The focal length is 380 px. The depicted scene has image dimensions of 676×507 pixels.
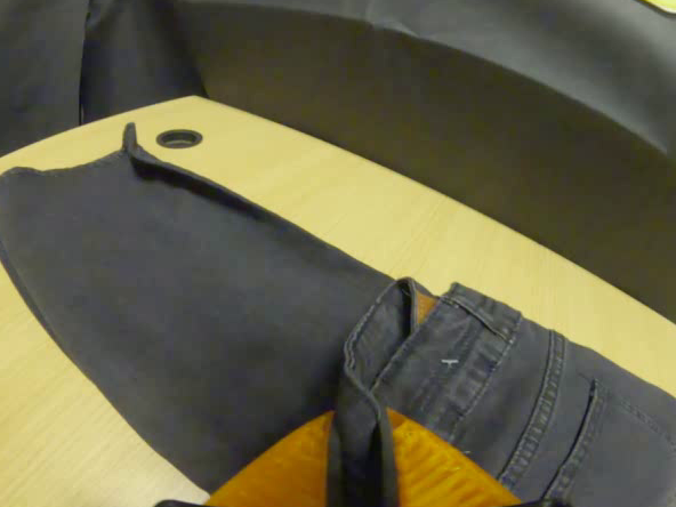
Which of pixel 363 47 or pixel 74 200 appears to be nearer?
pixel 74 200

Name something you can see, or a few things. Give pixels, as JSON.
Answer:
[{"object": "waistband", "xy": [413, 328]}, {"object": "cuffs", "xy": [19, 191]}]

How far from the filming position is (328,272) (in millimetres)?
233

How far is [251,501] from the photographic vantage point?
0.075 m

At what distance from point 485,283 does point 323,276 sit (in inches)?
5.94

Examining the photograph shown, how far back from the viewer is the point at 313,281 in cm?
22.5

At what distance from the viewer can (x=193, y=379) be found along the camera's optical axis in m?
0.159

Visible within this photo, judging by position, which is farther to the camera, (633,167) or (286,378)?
(633,167)

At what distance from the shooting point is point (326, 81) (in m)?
0.398

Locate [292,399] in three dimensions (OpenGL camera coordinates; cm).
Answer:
(-2.2, -7.8, -16.0)

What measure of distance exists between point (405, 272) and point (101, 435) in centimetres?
24.0

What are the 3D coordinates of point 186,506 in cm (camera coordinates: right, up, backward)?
(-3.9, -6.9, -6.4)

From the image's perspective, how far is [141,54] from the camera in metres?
0.527

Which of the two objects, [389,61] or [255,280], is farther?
[389,61]

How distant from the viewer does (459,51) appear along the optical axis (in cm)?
29.7

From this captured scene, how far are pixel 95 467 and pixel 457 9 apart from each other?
1.555ft

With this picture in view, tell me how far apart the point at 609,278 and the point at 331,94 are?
0.424 m

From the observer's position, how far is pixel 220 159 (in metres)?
0.360
